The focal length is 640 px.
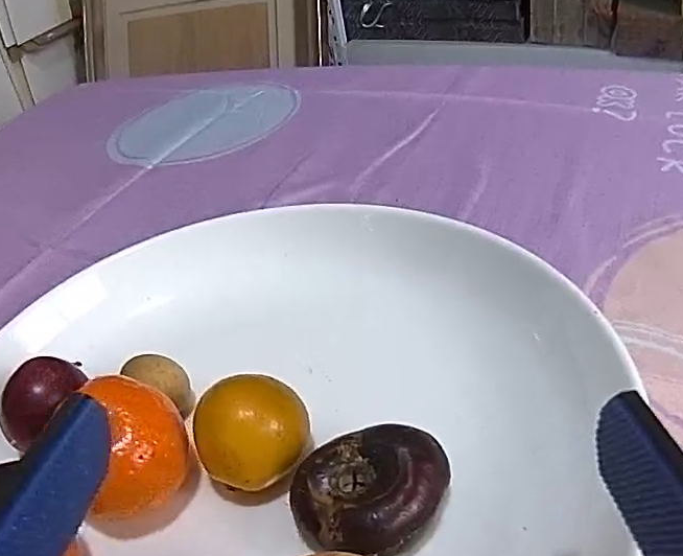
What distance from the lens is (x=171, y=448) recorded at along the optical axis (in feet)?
0.639

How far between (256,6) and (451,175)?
992 mm

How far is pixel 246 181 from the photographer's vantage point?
0.405 metres

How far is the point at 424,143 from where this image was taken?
1.331 feet

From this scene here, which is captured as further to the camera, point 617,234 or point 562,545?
point 617,234

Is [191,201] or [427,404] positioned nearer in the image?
[427,404]

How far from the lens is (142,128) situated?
521 millimetres

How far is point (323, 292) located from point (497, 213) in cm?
11.1

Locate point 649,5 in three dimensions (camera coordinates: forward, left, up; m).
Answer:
(1.017, -0.573, 0.496)

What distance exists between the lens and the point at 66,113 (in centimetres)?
60.7

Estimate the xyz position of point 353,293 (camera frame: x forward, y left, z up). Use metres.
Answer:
(0.274, -0.005, -0.006)

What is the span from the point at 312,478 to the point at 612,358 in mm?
100

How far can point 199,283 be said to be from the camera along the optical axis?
289mm

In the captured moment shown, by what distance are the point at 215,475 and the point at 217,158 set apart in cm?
28.8

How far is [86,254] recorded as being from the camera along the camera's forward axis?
36.8 cm

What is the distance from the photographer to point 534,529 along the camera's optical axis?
0.575 feet

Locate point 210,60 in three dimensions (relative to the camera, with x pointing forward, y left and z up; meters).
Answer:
(1.294, 0.281, 0.460)

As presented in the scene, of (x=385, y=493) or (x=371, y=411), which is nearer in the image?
(x=385, y=493)

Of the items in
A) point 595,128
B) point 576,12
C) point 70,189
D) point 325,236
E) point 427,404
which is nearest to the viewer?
point 427,404

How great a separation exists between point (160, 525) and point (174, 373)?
5.9cm

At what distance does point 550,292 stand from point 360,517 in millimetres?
105

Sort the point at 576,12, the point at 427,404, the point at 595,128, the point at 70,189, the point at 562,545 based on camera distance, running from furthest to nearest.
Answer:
the point at 576,12, the point at 70,189, the point at 595,128, the point at 427,404, the point at 562,545

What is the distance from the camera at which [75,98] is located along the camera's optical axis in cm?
63.7
